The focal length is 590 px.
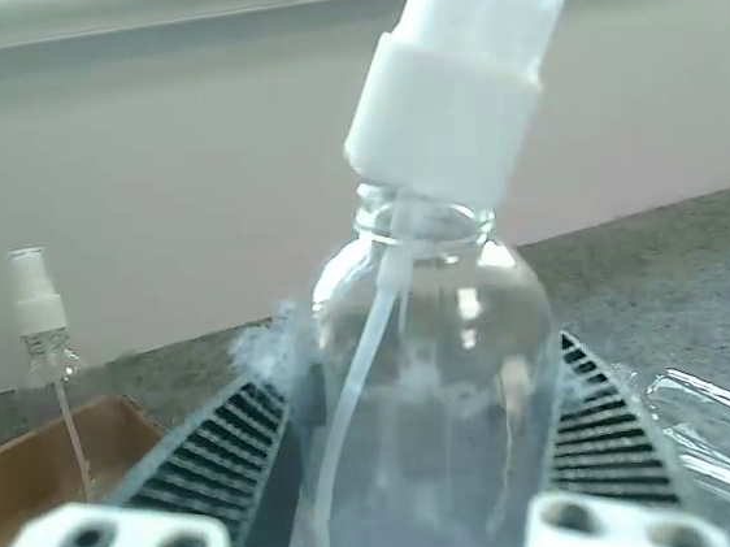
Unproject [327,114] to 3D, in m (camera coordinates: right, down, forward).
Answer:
(-0.029, -0.122, 0.448)

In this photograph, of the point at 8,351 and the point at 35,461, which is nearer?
the point at 35,461

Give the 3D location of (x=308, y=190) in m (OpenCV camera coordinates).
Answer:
(-0.045, -0.067, 0.466)

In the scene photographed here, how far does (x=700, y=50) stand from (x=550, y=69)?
0.532 ft

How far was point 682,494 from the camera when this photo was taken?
0.269 ft

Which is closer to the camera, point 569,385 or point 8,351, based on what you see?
point 569,385

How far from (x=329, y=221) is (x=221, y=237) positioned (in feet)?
0.288

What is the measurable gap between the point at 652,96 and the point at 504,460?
0.536m

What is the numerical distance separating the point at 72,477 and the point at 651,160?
0.543 metres

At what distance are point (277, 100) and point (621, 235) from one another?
1.088ft

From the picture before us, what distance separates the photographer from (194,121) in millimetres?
419

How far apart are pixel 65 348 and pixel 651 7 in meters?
0.526

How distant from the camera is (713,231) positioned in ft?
1.718

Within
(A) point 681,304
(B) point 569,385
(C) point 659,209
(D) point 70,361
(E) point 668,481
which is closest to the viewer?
(E) point 668,481

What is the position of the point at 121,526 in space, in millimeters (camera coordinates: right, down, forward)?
(-32, 33, 76)

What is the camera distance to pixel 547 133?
0.517 m

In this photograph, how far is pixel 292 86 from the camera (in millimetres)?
432

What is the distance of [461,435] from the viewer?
0.102 meters

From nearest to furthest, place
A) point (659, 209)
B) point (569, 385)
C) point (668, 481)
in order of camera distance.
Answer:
point (668, 481) → point (569, 385) → point (659, 209)

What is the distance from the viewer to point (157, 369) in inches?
17.42

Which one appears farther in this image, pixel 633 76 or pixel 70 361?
pixel 633 76

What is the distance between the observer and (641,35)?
515 millimetres

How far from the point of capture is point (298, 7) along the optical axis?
1.349 ft
